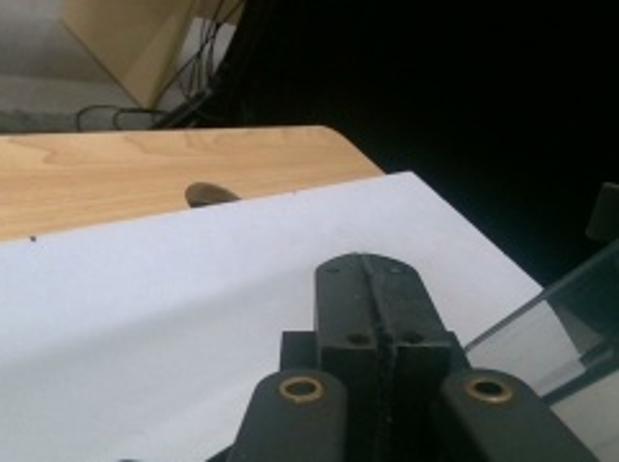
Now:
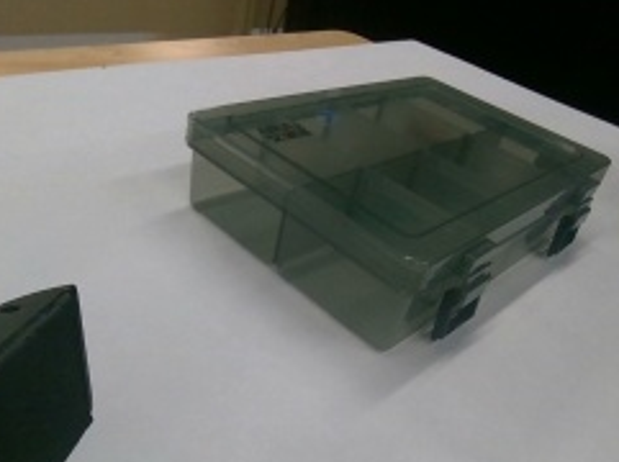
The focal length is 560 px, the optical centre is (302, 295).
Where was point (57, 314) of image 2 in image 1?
on the gripper
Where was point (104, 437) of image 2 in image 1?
out of view
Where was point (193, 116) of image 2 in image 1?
out of view
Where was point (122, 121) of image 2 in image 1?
[59, 412]
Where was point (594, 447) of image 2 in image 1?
out of view
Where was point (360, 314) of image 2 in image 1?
out of view
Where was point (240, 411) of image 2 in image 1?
out of view
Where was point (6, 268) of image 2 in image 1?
out of view
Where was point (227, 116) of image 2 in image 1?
out of view
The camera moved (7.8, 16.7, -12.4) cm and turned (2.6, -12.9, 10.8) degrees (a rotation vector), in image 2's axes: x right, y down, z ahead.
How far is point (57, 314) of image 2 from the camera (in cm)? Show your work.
Same point in image 1: it moves with the camera, so can't triangulate
Estimated depth ≈ 8.2 cm
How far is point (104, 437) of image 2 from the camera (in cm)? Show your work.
Same point in image 1: out of view, so can't triangulate
Estimated depth ≈ 16.6 cm
